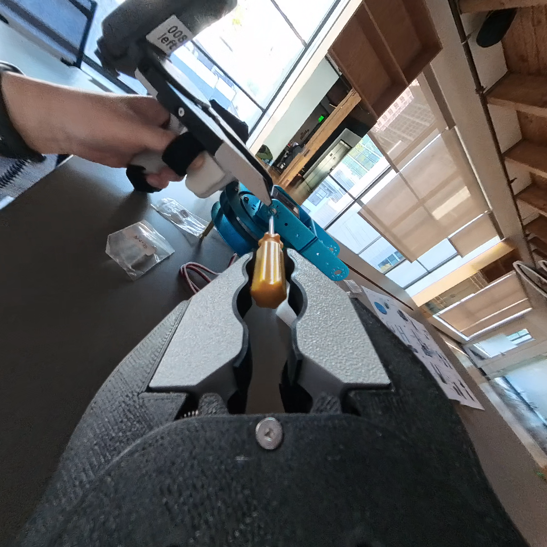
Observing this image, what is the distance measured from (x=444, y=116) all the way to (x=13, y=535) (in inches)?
180.35

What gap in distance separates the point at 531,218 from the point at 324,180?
15.617 ft

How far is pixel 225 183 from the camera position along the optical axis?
0.215 m

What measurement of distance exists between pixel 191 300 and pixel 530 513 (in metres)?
0.714

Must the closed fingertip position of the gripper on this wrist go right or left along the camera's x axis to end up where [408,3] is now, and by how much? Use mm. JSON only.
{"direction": "right", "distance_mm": 1335}

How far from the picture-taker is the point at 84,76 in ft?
4.828

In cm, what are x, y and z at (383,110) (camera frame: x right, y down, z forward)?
(130.2, -192.4, 270.7)

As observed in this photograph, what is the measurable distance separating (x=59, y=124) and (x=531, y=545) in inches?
30.52

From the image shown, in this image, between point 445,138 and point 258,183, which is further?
point 445,138

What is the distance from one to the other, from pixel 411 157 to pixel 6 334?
15.187 feet

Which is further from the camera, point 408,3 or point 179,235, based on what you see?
point 408,3

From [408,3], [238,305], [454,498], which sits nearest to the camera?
[454,498]

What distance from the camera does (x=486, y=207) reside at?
14.993 feet

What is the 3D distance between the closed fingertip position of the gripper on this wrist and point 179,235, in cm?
15.3

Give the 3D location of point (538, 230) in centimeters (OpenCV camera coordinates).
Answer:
(557.8, -89.8, 483.9)

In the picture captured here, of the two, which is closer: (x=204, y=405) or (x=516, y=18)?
(x=204, y=405)

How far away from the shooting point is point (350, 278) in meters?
0.616

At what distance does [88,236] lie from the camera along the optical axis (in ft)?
0.606

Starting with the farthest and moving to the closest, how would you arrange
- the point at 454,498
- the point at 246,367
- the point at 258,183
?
the point at 258,183 → the point at 246,367 → the point at 454,498

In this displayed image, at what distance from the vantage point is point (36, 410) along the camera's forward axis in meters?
0.109

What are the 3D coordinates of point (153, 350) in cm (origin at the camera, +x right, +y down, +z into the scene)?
(-3.8, 2.5, 7.3)

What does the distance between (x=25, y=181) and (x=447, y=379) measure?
2267 millimetres

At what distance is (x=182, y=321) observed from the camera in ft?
0.276

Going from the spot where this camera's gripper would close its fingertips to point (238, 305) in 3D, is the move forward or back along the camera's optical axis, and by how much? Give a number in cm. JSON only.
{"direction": "back", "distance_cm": 5.4}

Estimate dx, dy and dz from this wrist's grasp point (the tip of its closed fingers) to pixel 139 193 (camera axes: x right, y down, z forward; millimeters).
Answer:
(-151, -78, 109)

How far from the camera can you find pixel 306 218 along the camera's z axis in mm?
290

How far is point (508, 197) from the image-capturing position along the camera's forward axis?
4086 mm
